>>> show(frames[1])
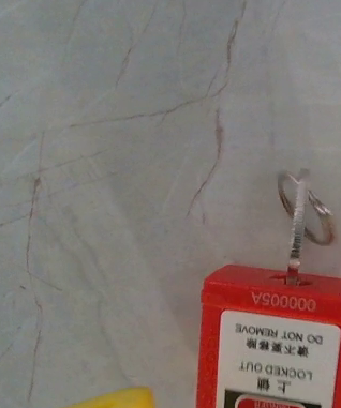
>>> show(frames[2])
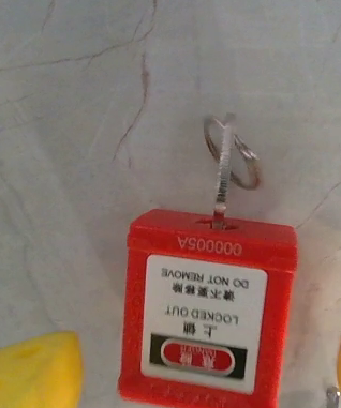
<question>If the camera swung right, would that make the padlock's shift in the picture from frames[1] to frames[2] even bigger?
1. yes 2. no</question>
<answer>1</answer>
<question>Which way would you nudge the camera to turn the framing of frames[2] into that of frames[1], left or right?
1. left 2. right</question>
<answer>1</answer>
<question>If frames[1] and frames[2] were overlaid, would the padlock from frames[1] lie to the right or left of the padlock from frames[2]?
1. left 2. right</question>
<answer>2</answer>
